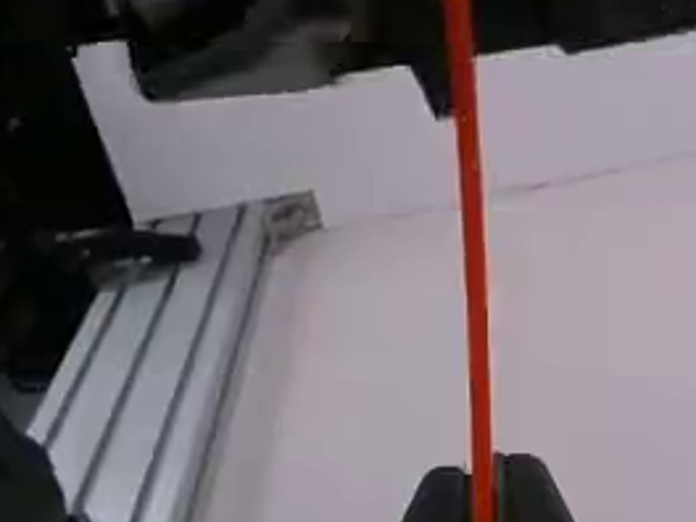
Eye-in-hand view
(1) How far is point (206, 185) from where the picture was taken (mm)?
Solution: Roughly 900 millimetres
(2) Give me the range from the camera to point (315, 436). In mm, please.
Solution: Roughly 679 millimetres
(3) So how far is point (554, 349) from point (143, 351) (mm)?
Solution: Roughly 284 millimetres
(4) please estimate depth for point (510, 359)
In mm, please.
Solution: Roughly 689 millimetres
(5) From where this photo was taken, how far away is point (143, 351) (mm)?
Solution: Roughly 751 millimetres
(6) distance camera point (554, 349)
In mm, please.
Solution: Roughly 686 millimetres
